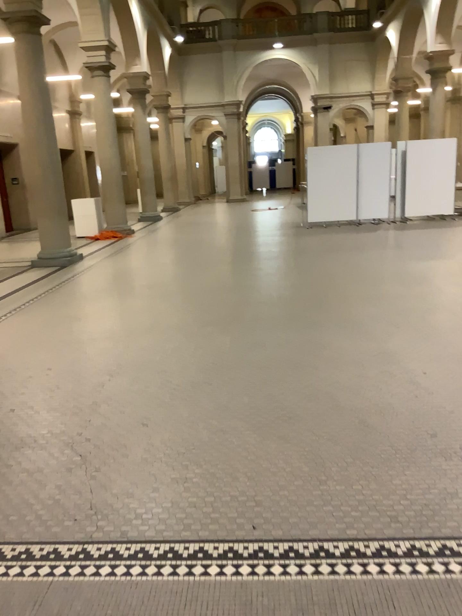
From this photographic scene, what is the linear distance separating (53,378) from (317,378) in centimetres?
209

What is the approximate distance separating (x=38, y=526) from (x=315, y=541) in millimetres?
1242

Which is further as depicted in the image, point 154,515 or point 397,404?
point 397,404

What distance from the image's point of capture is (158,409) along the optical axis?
11.3ft

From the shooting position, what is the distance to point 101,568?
2.07 m

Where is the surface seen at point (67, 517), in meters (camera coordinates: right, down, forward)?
(-0.76, 1.00, 2.39)

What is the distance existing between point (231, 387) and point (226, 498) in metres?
1.31

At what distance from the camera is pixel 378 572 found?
198 centimetres

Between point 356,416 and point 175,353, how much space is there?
1818 millimetres

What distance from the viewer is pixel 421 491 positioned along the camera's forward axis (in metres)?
2.43

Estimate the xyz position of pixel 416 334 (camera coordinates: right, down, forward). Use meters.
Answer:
(1.65, 0.29, 4.55)

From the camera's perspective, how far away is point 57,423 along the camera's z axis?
3.32m

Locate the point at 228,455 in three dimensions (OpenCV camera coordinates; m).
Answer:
(-0.01, 0.85, 2.84)

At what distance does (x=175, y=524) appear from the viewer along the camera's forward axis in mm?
2291

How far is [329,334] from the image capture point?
4.70 metres

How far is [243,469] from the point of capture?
2.69m

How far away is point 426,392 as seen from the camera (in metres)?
3.46

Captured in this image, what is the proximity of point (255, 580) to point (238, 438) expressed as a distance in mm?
1108

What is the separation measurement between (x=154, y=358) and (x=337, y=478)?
7.30 ft
